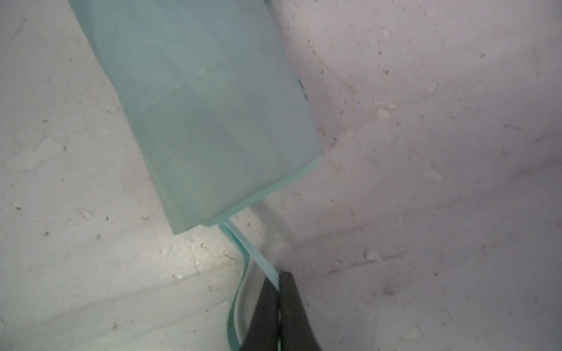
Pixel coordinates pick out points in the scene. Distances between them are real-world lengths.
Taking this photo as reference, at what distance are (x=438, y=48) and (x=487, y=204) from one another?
0.242ft

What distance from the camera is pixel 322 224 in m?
0.097

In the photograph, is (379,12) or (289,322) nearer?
(289,322)

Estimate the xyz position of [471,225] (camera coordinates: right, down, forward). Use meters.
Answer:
(0.093, 0.024, 0.094)

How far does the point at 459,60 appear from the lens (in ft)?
0.310

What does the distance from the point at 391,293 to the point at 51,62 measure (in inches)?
8.13

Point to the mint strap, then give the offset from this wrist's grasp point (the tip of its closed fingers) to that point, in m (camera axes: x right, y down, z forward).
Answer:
(261, 258), offset (-0.009, -0.012, 0.002)

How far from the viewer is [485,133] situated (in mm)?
94

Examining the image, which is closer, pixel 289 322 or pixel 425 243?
pixel 289 322

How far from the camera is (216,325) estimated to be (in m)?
0.100

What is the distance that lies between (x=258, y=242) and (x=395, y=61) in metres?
0.107

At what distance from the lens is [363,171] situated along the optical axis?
0.316 feet

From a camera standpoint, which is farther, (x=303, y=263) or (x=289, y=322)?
(x=303, y=263)

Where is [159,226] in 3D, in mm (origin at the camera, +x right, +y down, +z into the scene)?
(-61, 26, 101)

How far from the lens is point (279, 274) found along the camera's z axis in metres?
0.092

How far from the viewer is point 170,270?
0.331ft

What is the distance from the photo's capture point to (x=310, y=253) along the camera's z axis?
9.7cm

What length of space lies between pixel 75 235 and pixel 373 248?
0.503 feet
